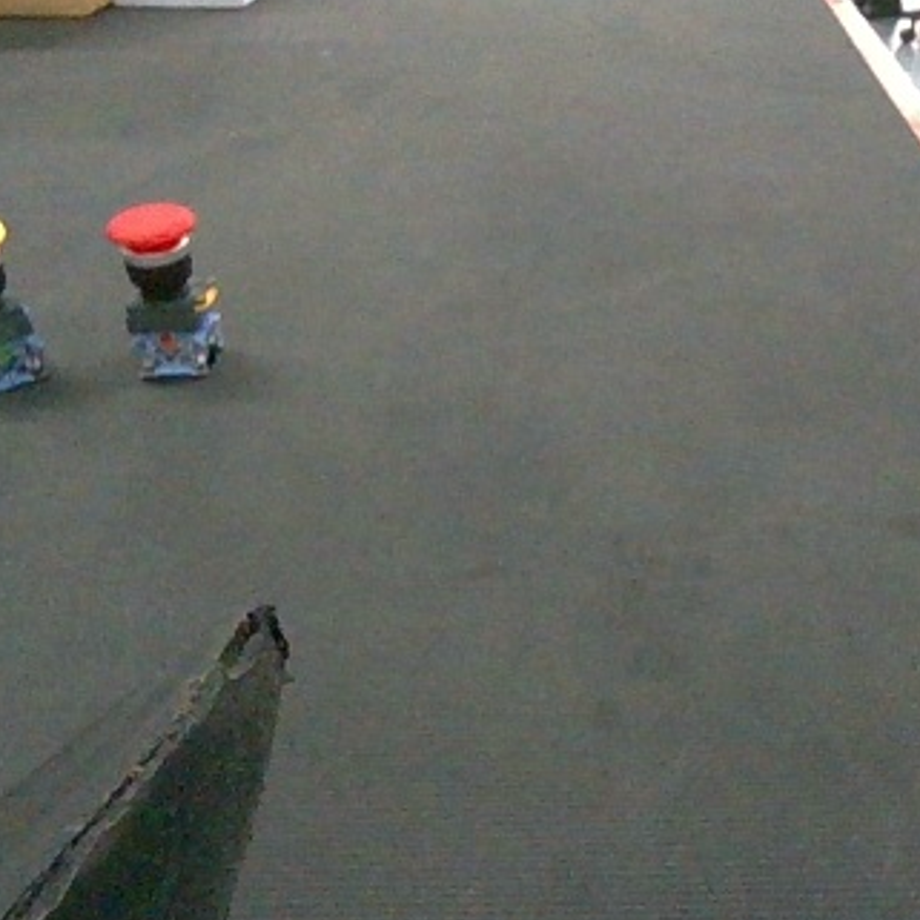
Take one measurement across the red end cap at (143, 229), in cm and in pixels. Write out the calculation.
Actual span ~ 3.8 cm
Edge pixels: (107, 229), (193, 229)
Span in pixels = 193 - 107 = 86 px
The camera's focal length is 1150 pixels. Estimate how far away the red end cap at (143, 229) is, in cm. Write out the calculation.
Distance from the camera = focal length * actual span / span in pixels = 1150 * 3.8 / 86 = 50.8 cm
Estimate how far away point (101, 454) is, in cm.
50.1
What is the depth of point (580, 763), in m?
0.36
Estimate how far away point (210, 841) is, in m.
0.09
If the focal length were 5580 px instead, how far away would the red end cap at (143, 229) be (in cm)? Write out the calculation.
Distance from the camera = focal length * actual span / span in pixels = 5580 * 3.8 / 86 = 246.6 cm
